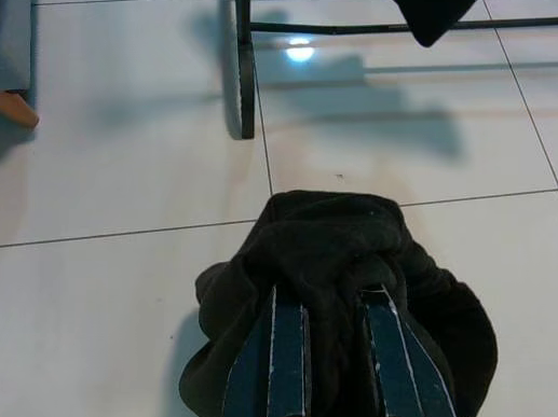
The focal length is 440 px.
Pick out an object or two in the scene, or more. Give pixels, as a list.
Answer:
- bundled black garment [325, 236]

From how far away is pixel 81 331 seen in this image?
73.7cm

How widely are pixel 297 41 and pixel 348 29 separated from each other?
6.55 inches

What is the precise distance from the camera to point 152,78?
3.096 ft

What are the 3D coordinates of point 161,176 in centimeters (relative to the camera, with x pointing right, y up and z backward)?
(-22.7, 6.3, -85.6)

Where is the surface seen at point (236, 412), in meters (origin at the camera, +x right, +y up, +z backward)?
(-0.007, -0.032, -0.067)

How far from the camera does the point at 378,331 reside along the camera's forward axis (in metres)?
0.08

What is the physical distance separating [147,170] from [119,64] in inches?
10.55

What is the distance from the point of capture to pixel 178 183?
851mm

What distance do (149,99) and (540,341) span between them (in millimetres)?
888

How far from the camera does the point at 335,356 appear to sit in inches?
3.28

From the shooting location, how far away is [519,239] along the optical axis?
832mm

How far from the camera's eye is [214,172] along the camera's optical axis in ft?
2.83

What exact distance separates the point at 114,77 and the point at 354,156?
1.738ft

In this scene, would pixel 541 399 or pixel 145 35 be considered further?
pixel 145 35

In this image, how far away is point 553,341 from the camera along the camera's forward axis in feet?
2.48
